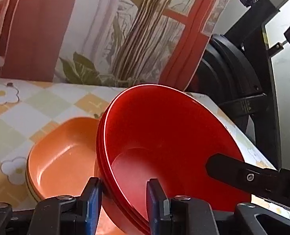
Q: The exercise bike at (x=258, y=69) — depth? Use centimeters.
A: approximately 80.7 centimeters
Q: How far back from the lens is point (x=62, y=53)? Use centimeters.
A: approximately 60.2 centimeters
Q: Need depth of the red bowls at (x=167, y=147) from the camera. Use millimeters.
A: approximately 226 millimeters
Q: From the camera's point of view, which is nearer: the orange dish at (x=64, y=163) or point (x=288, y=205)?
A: point (x=288, y=205)
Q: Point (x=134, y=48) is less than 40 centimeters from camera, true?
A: no
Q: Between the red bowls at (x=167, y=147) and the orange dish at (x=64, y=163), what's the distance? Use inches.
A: approximately 6.3 inches
